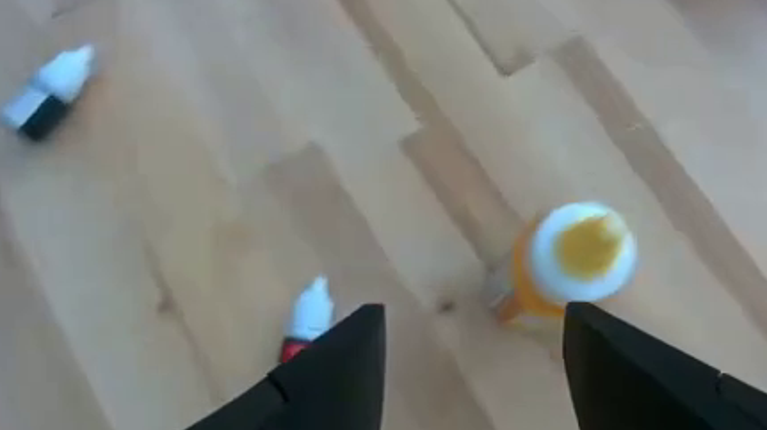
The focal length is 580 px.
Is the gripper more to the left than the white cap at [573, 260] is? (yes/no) Yes
